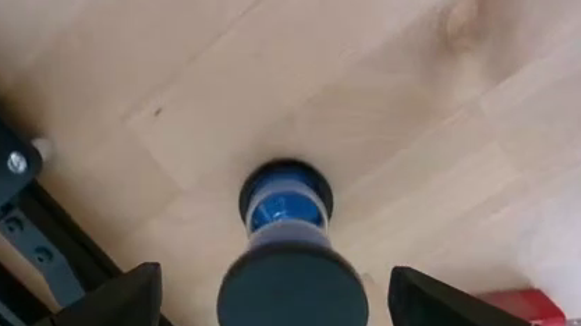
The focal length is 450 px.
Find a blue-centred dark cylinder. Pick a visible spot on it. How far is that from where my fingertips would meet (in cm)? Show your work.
Where the fingertips would meet: at (273, 284), depth ≈ 11.0 cm
Blue-centred dark cylinder: at (290, 284), depth ≈ 12.9 cm
Forward = object depth - fingertip depth = 12.9 - 11.0 = 1.9 cm
Right of the fingertips ≈ 0.7 cm
Down from the fingertips ≈ 0.4 cm
Straight-line distance = √(forward² + right² + down²) = √(1.9² + 0.7² + 0.4²) = 2.1 cm
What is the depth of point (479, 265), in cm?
23.8
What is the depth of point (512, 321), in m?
0.076
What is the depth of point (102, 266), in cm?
23.0
